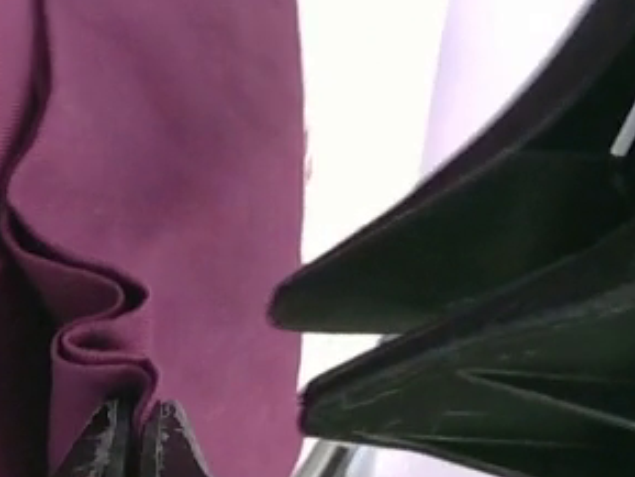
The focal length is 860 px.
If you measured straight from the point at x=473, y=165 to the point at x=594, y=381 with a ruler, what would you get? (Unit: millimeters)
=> 57 mm
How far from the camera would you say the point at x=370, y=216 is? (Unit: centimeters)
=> 67.6 cm
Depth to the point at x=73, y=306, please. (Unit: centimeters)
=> 15.0 cm
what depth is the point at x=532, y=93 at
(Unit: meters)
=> 0.217 m
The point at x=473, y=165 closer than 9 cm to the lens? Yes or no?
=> no
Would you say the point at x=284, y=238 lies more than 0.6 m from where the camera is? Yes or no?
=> no
